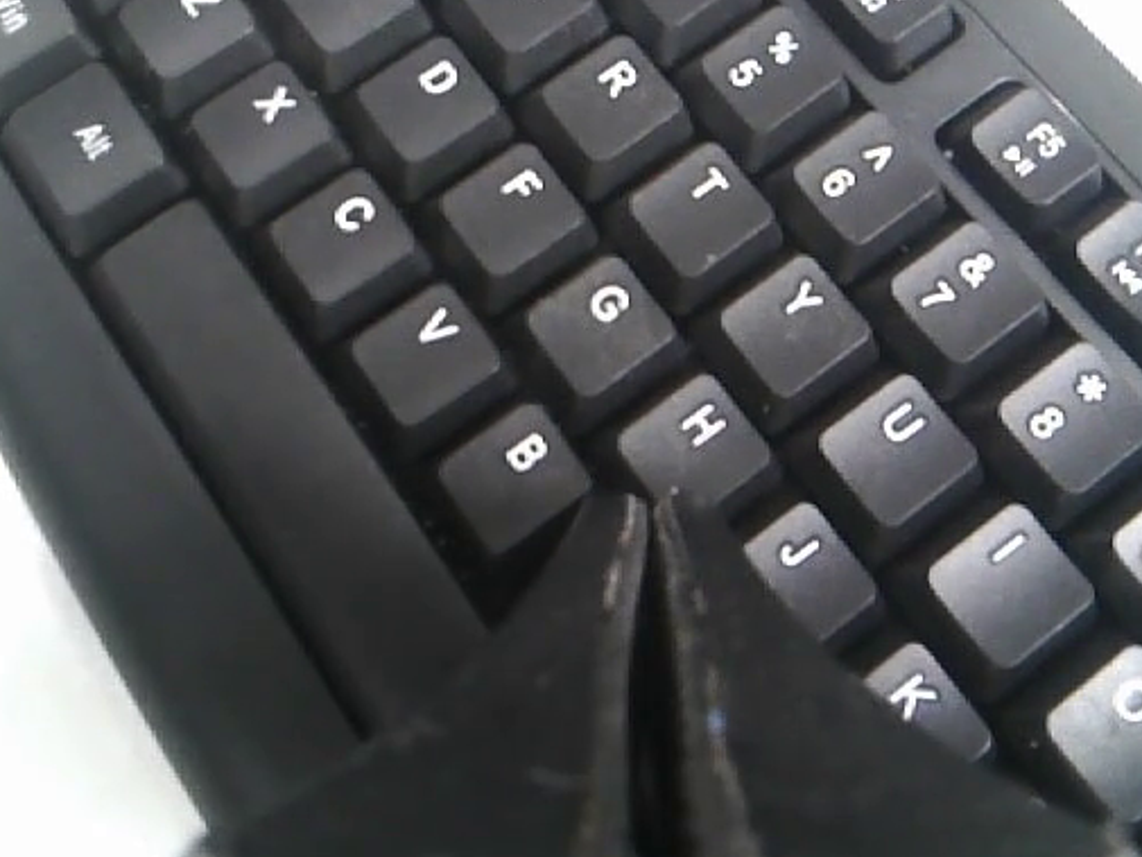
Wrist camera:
The width of one of the keys is 0.7 inches.
The keys lie at roughly 5.5 inches from the camera.
